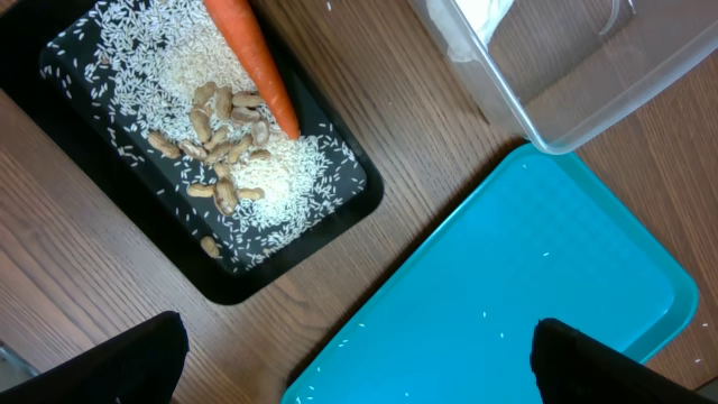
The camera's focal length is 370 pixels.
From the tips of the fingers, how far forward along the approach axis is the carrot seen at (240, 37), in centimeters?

Roughly 23.4 cm.

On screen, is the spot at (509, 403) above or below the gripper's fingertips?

Below.

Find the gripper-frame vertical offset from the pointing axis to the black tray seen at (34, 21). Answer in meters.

0.075 m up.

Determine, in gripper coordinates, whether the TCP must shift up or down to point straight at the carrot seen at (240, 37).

Up.

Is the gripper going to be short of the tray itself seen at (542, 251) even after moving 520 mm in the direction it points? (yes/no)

No.

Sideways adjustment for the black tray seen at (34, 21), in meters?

0.246 m to the left.

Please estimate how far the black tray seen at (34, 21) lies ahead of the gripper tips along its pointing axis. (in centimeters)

Roughly 23.4 cm.

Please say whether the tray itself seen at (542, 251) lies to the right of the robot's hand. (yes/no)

Yes.

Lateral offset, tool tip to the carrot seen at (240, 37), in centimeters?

9.1 cm to the left.

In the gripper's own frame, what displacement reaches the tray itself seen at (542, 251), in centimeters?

19.2 cm to the right, then 14.2 cm down, then 24.9 cm forward.

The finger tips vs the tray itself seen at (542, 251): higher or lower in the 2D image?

Lower.

